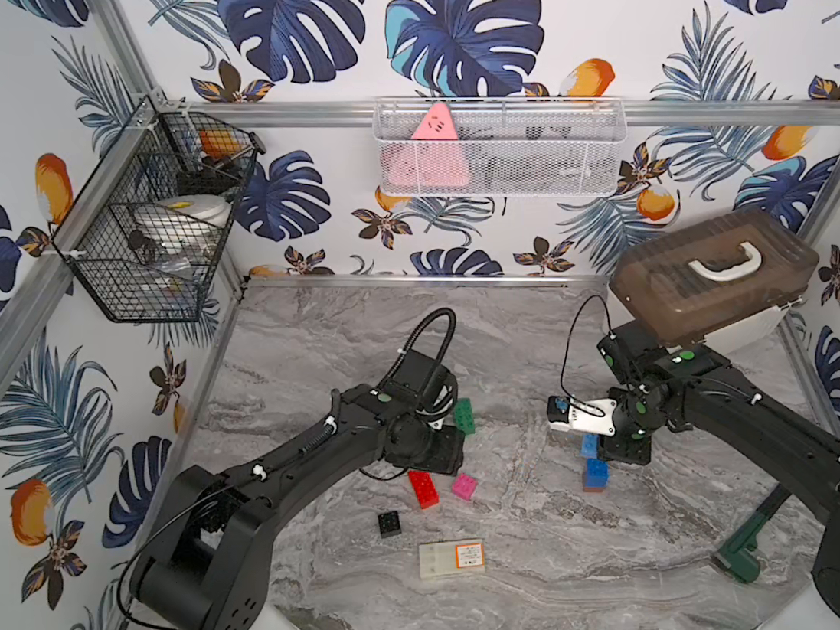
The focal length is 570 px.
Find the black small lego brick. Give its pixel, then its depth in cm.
(390, 523), 88.5 cm
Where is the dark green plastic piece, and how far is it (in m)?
(737, 554), 0.857 m
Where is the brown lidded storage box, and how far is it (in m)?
(684, 283), 0.944 m
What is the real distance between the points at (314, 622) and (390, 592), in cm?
11.3
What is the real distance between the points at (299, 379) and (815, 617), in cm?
87.5
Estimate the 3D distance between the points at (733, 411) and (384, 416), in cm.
36.1
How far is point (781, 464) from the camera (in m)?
0.52
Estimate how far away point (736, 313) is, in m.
1.01
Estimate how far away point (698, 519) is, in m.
0.91
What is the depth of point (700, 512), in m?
0.92
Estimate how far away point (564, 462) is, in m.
0.97
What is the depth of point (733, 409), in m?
0.57
